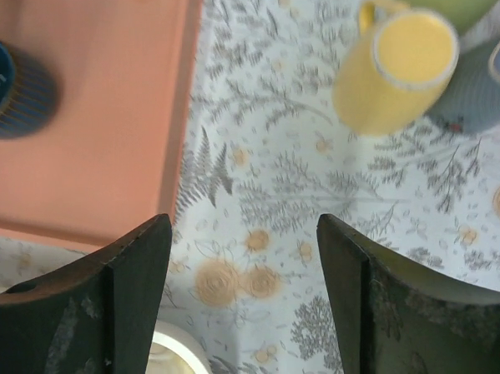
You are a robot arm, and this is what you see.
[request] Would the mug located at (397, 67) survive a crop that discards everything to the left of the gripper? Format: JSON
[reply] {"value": "yes"}
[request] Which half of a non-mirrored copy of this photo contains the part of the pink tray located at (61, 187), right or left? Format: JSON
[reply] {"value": "left"}
